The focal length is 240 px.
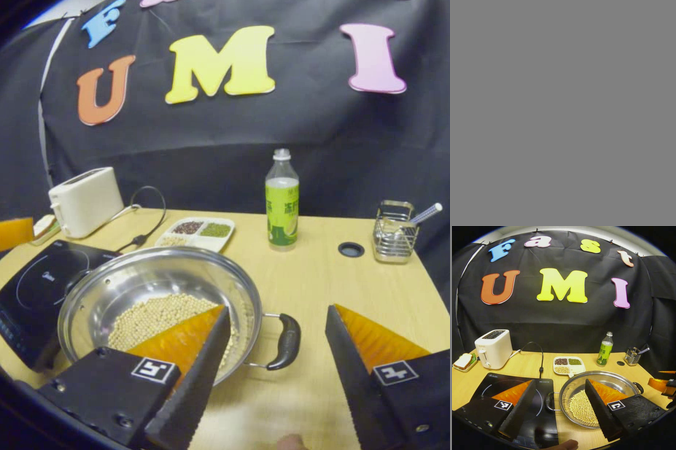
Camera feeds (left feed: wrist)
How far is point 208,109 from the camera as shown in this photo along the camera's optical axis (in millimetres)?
635

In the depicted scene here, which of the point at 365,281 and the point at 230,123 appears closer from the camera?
the point at 365,281

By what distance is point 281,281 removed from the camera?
375mm

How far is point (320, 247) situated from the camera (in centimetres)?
44.4

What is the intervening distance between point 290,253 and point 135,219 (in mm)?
479

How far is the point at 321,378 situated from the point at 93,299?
0.35m

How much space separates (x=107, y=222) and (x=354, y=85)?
849 mm

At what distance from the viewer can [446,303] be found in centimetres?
54.8

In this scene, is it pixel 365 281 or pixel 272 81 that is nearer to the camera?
pixel 365 281

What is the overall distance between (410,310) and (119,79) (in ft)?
3.58

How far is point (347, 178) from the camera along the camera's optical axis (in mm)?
595

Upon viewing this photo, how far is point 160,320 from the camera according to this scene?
1.028ft

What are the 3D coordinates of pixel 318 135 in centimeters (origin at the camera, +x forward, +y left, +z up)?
(56.5, -24.6, 28.4)

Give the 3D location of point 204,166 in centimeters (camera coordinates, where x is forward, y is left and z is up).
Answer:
(72.9, 7.1, 20.9)

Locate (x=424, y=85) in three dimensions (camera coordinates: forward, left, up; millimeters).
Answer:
(355, -522, 455)

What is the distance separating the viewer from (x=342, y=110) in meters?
0.50

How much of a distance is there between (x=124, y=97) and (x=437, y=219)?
3.870ft

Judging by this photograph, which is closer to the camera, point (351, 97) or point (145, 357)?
point (145, 357)

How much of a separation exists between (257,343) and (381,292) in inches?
8.39

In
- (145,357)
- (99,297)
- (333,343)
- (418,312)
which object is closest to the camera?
(145,357)

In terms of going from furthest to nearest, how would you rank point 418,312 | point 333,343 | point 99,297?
point 99,297 → point 418,312 → point 333,343

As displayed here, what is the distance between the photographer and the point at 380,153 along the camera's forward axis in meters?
0.52

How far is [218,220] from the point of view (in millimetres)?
587
